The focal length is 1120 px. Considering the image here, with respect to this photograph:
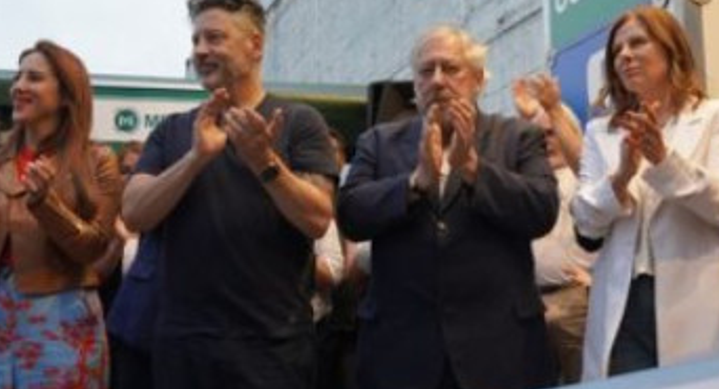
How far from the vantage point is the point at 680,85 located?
304cm

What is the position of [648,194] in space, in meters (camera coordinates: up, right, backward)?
(0.00, 0.74, -2.89)

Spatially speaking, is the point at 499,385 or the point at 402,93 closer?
the point at 499,385

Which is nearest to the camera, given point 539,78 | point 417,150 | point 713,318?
point 713,318

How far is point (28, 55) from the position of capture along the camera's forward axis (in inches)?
133

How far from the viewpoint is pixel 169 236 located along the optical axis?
3071 mm

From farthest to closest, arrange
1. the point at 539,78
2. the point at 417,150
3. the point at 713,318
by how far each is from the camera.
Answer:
the point at 539,78 > the point at 417,150 > the point at 713,318

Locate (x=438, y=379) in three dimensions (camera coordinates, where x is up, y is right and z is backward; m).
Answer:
(-0.47, 0.20, -2.90)

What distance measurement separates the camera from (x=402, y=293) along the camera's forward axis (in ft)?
9.92

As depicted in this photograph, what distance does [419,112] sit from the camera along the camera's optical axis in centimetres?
343

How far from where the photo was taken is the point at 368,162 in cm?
328

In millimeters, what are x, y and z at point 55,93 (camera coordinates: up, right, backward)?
(303, -911, -3343)

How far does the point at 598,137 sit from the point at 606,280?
421 mm

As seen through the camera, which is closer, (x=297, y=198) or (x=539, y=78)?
(x=297, y=198)

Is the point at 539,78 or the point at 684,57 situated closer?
the point at 684,57

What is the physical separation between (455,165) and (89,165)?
1116 mm

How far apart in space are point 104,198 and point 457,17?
9251 millimetres

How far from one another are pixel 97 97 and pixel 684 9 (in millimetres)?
3973

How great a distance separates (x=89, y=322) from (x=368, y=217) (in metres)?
0.87

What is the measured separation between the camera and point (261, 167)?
2880 millimetres

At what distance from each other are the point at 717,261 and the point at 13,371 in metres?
1.89

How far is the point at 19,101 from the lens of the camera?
332cm

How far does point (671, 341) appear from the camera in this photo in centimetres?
274
